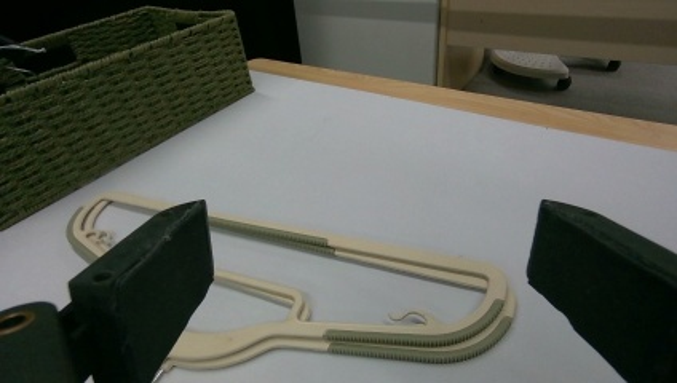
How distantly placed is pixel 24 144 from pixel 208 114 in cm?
21.6

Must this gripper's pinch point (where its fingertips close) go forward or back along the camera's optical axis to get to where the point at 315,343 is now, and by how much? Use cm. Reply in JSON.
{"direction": "forward", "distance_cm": 11.5}

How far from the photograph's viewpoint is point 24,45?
0.525 meters

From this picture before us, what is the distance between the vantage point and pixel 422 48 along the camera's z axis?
1.505m

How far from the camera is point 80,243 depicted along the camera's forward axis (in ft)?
1.072

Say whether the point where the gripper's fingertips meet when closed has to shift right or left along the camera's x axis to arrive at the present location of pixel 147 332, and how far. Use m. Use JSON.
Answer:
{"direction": "left", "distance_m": 0.045}

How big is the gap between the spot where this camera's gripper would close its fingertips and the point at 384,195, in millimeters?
225

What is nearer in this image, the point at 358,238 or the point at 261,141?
the point at 358,238

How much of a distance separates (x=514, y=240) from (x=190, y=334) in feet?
0.832

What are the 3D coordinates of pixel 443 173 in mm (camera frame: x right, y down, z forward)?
(106, -18, 348)

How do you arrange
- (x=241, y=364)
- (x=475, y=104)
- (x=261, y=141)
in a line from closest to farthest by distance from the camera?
(x=241, y=364), (x=261, y=141), (x=475, y=104)

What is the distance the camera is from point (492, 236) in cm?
28.0

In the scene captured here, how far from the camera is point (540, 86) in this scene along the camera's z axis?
1707 millimetres

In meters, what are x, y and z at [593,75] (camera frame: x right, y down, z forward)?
(1.275, -0.577, 1.720)

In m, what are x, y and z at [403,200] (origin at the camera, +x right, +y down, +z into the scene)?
(0.061, 0.009, 0.326)

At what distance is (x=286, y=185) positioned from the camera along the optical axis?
366mm

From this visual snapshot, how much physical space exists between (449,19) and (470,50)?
369 mm

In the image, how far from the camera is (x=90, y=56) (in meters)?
0.587

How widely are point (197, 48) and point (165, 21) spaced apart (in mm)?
211

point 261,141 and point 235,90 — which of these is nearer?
point 261,141

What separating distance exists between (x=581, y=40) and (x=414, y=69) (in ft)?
2.080

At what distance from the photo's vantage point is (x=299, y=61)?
5.548 ft

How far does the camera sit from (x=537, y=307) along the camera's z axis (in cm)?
22.9

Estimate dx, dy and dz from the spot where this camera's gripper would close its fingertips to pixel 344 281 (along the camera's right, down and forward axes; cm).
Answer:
(-0.4, 6.2, 15.2)

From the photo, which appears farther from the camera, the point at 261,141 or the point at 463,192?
the point at 261,141

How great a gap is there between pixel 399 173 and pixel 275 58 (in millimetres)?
1370

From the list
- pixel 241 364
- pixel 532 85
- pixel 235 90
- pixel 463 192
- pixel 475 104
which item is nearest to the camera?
pixel 241 364
